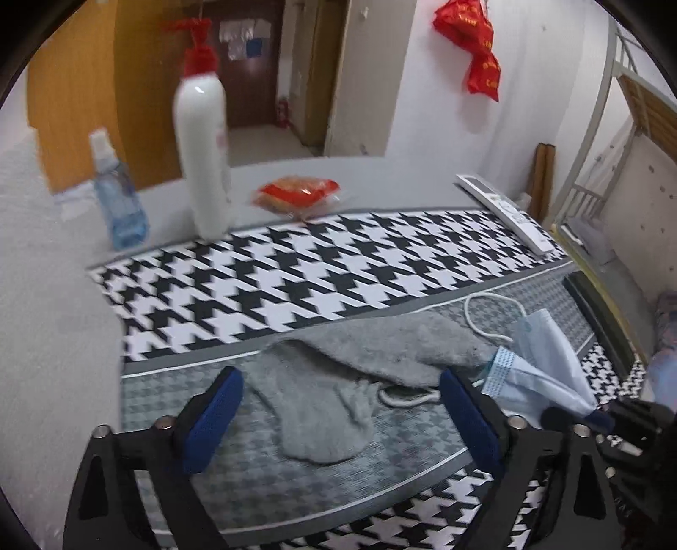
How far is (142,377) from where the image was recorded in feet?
0.423

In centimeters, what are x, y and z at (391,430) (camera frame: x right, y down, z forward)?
(2.9, 7.8, 13.3)

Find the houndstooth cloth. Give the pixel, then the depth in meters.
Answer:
(295, 270), 0.204 meters

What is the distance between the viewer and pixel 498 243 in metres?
0.275

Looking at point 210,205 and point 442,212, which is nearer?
point 210,205

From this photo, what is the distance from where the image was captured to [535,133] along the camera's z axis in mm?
1242

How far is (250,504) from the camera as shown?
0.315 feet

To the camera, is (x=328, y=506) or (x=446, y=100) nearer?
(x=328, y=506)

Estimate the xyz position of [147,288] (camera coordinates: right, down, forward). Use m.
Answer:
(-0.161, -0.005, 0.174)

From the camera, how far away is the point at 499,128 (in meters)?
1.171

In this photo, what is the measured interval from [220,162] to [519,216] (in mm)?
375

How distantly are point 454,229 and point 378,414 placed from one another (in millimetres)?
227

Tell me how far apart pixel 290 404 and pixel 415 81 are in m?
1.339

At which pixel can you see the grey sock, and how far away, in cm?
(321, 410), 13.7 cm

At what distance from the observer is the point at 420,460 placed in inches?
4.77

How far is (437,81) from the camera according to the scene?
885 mm

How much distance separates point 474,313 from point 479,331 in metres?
0.019

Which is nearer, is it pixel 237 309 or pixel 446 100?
pixel 237 309

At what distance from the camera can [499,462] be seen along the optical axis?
5.5cm
